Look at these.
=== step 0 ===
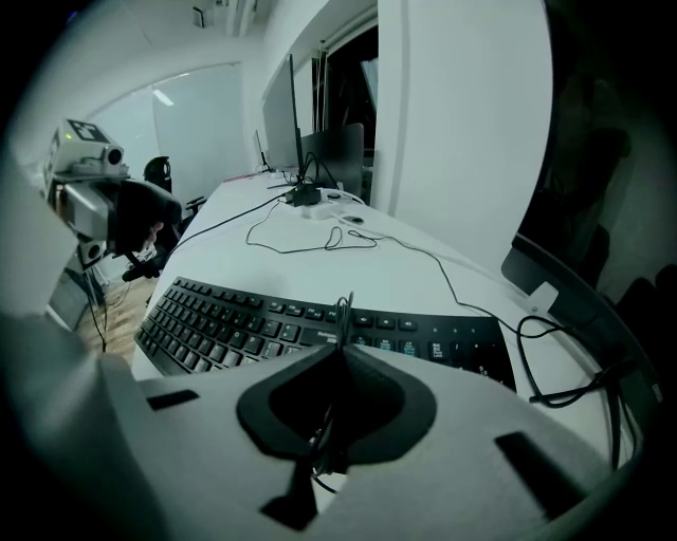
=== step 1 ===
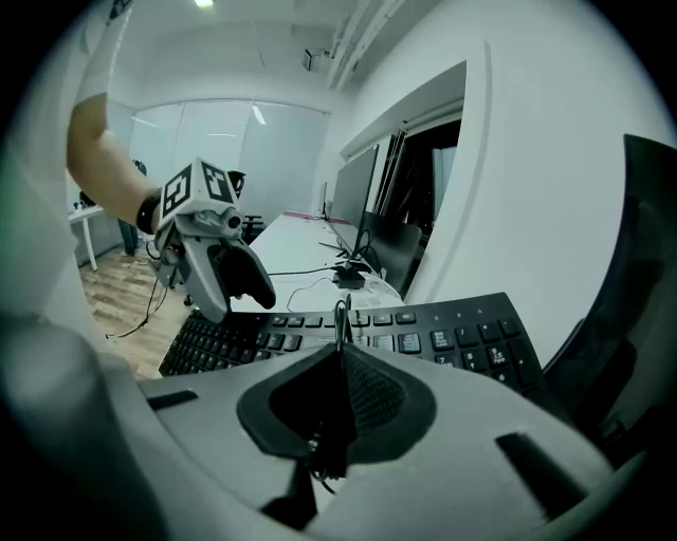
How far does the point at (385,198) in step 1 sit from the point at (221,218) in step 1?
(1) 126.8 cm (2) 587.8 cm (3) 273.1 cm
(1)

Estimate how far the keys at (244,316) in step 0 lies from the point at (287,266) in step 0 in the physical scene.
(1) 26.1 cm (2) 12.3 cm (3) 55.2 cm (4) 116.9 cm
(2)

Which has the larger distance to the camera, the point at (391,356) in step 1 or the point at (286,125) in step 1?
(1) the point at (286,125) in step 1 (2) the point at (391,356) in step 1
(1)

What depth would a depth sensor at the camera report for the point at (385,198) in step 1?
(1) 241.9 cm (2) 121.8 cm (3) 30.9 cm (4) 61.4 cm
(2)

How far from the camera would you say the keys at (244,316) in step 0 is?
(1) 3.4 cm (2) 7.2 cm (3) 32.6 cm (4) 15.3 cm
(4)

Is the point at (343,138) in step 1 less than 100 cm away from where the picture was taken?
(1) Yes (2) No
(2)

